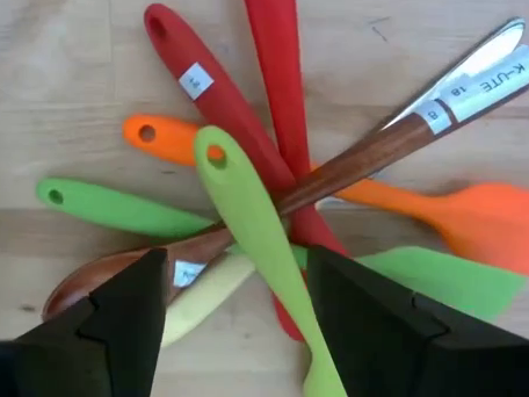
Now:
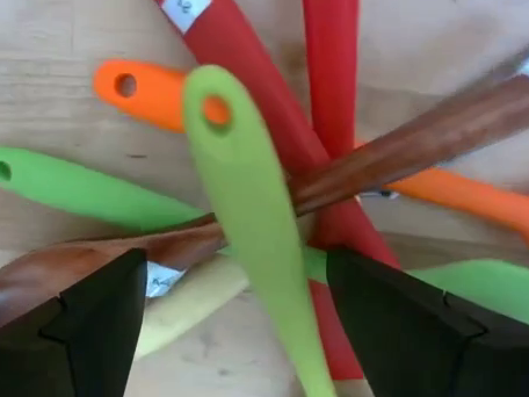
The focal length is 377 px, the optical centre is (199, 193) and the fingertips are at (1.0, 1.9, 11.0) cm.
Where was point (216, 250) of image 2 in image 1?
[226, 247]
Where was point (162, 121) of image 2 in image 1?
[176, 158]
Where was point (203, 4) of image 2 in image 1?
[208, 83]
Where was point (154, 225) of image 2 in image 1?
[176, 234]
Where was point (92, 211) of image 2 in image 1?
[127, 226]
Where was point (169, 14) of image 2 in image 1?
[184, 86]
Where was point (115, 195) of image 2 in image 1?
[144, 212]
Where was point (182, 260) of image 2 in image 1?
[203, 257]
